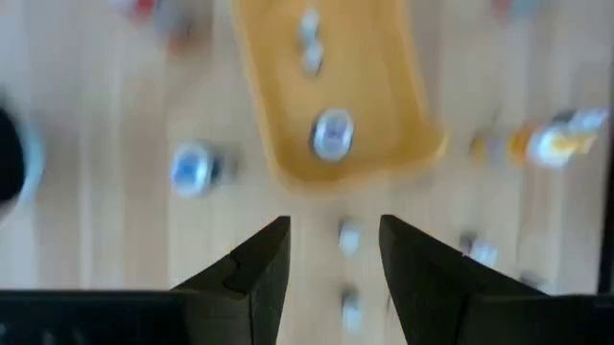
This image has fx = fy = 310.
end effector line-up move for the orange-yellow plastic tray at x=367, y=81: right 4.8 centimeters, up 3.7 centimeters
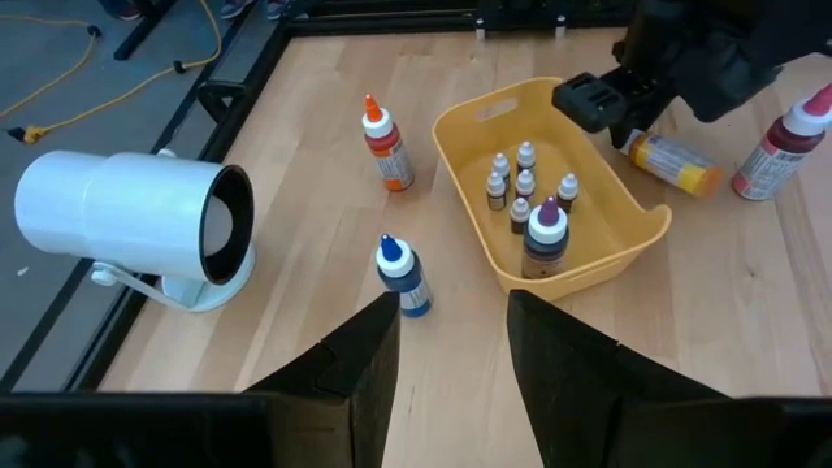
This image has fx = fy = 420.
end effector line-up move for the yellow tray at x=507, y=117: right 7.8 centimeters, up 2.5 centimeters
